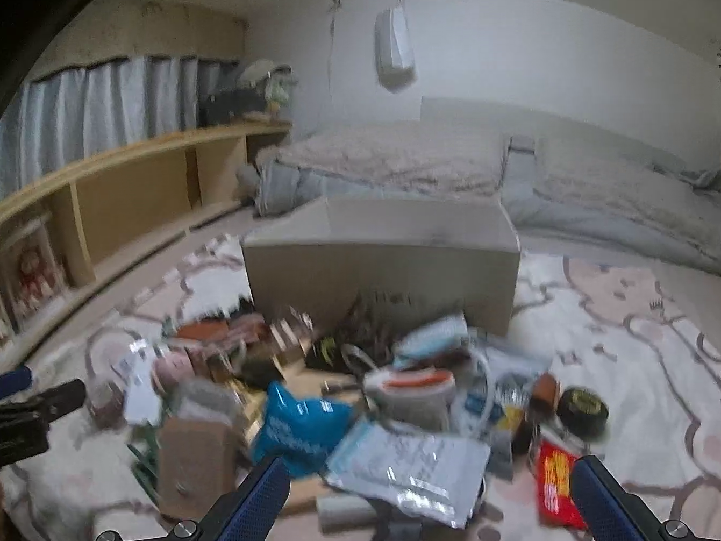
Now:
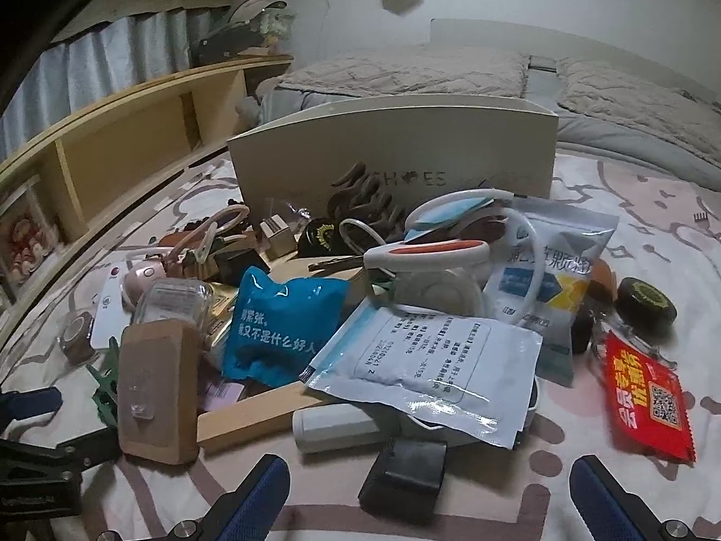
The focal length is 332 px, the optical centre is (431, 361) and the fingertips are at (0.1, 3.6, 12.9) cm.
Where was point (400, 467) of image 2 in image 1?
[390, 538]
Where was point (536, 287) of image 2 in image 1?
[488, 412]
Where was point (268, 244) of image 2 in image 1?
[278, 350]
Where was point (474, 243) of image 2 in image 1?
[444, 376]
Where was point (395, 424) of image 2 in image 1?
[388, 510]
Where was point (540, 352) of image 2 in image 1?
[488, 459]
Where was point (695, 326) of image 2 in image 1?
[629, 420]
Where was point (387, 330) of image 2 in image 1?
[381, 444]
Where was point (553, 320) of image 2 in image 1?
[498, 437]
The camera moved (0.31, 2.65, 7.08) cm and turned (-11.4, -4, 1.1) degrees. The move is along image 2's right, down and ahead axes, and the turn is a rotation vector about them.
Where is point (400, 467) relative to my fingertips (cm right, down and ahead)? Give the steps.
Match in image 1: (390, 538)
Lens distortion: too large to triangulate
Estimated depth ~ 11.4 cm
Right of the camera ~ -1.1 cm
Down from the camera ~ 3.8 cm
Offset = (right, down, depth) - fingertips = (-1.1, 3.8, 11.4) - (0.1, 3.6, 12.9) = (-1.2, 0.2, -1.5) cm
Between the fingers? yes
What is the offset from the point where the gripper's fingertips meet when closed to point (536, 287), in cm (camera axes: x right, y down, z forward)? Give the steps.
Match in image 1: (488, 412)
Lens distortion: too large to triangulate
Estimated depth ~ 15.7 cm
Right of the camera ~ 5.3 cm
Down from the camera ~ -3.7 cm
Offset = (right, down, depth) - fingertips = (5.3, -3.7, 15.7) - (0.1, 3.6, 12.9) = (5.2, -7.3, 2.8) cm
Between the fingers? no
